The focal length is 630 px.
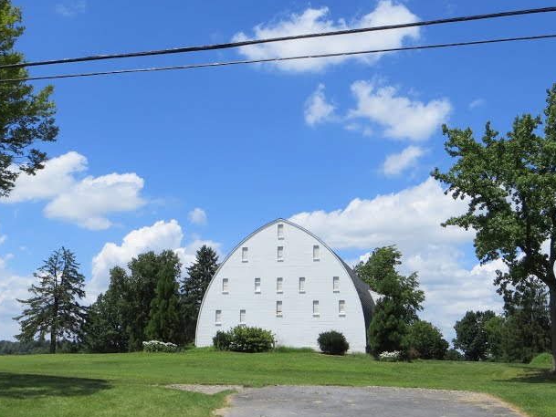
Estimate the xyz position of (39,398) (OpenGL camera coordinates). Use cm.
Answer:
(-563, -448, -1532)

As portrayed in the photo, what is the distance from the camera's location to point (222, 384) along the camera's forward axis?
2217 centimetres

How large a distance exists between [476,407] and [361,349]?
3598 cm

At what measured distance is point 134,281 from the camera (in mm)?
79350

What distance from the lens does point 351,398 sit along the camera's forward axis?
18734 mm

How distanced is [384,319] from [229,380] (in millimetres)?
25291

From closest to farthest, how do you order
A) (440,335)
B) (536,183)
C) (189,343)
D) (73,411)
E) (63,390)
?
(73,411), (63,390), (536,183), (440,335), (189,343)

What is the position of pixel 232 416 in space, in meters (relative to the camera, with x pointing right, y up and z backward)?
(-1.04, -4.77, -14.87)

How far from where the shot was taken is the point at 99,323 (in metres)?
76.4

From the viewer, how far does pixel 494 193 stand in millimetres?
27288

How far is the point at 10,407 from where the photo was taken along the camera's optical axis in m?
13.9

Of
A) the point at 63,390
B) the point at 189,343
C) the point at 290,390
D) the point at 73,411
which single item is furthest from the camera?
the point at 189,343

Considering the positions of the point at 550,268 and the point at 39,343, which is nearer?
the point at 550,268

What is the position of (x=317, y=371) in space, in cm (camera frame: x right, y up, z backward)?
(187, -771, -3050)

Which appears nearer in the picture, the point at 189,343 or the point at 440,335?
the point at 440,335

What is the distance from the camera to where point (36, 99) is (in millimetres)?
20298

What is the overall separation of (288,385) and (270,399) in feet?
14.3

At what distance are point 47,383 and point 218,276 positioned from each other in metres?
39.6

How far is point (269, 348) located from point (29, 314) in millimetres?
38300

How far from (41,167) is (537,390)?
60.9 ft

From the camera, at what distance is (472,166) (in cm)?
2799

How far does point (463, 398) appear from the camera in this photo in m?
19.5
